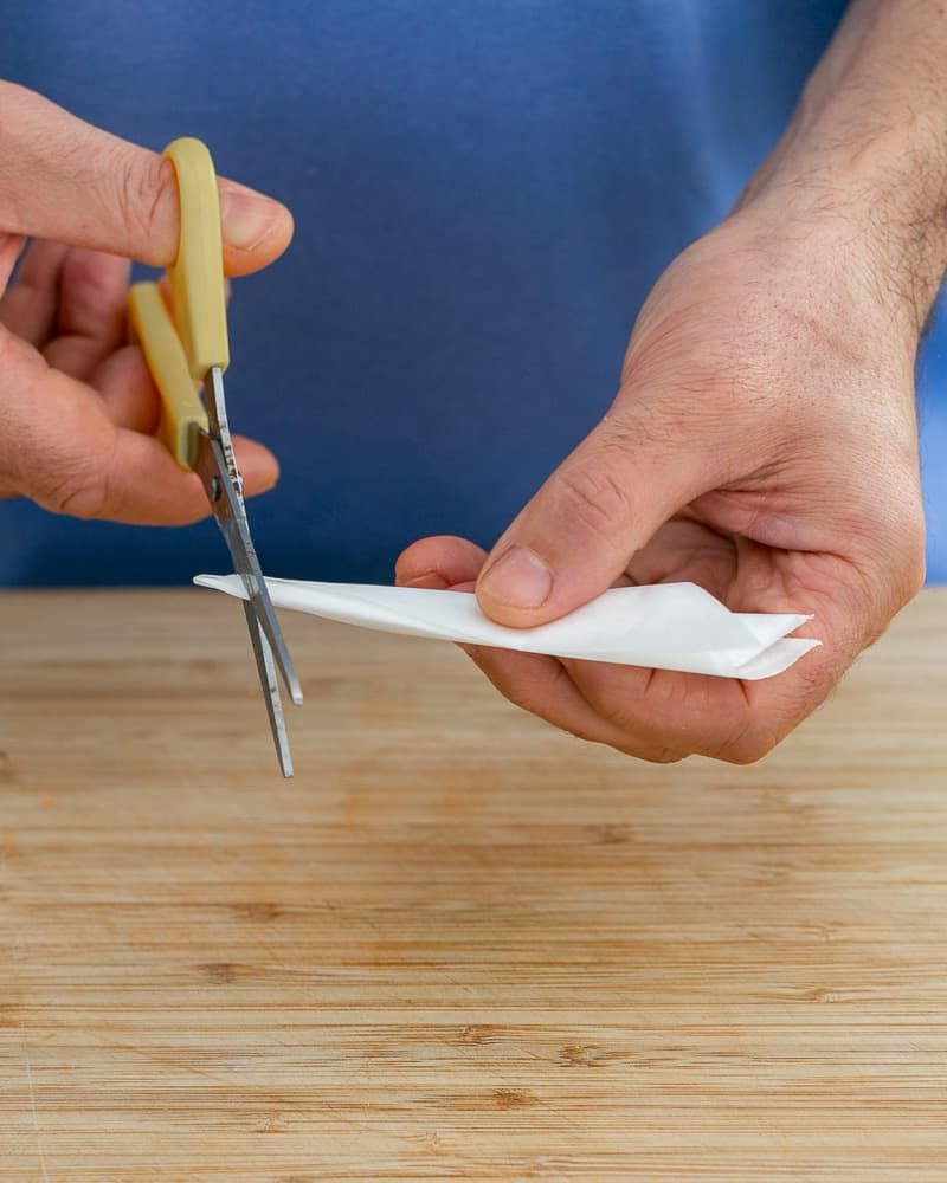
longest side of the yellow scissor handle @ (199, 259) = 56 mm.
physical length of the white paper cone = 128 mm.
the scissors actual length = 148 mm.
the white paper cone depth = 415 mm.
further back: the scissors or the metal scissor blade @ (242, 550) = The scissors.
